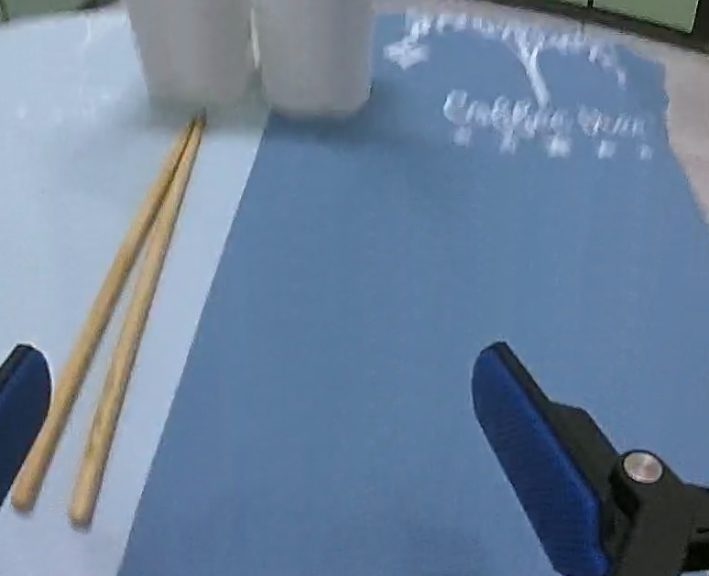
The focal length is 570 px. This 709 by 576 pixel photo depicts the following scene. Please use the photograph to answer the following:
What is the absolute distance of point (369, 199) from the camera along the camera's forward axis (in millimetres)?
270

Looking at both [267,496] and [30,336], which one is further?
[30,336]

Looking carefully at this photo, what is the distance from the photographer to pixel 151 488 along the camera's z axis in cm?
17.3

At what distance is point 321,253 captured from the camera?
0.807 ft

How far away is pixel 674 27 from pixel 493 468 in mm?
1897

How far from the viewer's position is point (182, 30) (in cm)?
28.0

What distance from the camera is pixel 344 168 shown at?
11.23 inches

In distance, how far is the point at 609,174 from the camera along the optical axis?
286 millimetres

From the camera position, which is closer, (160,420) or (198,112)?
(160,420)

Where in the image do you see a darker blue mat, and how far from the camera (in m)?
(444, 336), 0.219 m

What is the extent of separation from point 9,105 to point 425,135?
286mm

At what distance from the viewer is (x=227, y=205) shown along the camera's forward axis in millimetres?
264

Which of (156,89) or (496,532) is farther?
(156,89)

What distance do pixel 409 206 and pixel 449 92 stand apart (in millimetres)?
113

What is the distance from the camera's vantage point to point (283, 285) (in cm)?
23.4

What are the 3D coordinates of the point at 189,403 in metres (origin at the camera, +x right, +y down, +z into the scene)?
(-0.058, 0.043, 0.195)

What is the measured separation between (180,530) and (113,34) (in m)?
0.393

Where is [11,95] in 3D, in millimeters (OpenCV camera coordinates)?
(-248, -136, 337)
